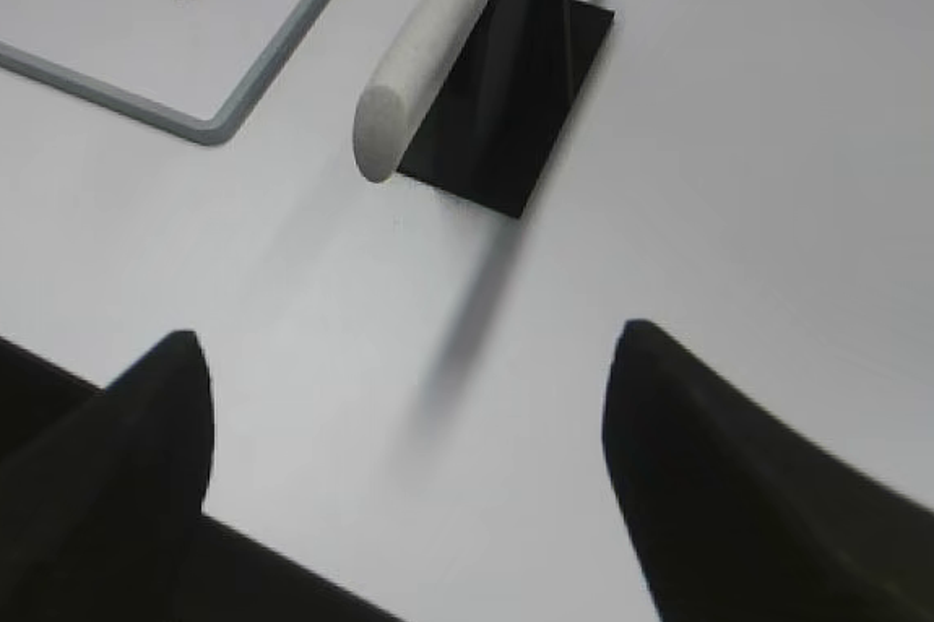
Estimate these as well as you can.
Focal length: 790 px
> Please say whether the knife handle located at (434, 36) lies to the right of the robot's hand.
Yes.
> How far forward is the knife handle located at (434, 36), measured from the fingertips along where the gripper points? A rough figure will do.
17 centimetres.
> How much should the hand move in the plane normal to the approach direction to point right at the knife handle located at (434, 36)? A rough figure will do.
1 centimetre to the right, 2 centimetres up.
